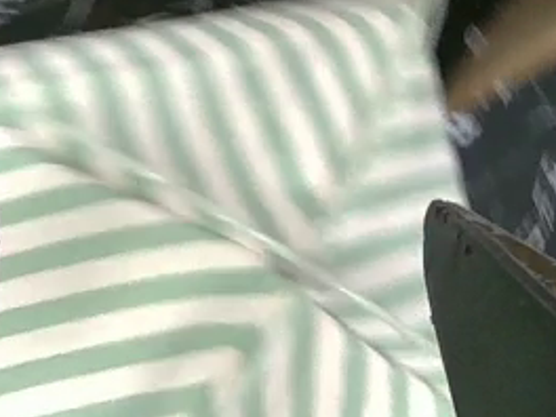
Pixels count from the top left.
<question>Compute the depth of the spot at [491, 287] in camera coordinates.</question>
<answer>roughly 11.6 centimeters</answer>
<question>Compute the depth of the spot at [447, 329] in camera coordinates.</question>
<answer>roughly 13.8 centimeters</answer>
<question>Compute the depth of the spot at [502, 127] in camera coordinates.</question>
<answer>roughly 66.4 centimeters</answer>
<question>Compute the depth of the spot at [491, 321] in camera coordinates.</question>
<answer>roughly 11.6 centimeters</answer>
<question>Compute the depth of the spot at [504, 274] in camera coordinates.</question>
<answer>roughly 11.1 centimeters</answer>
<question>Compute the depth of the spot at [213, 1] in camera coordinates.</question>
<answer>roughly 60.9 centimeters</answer>
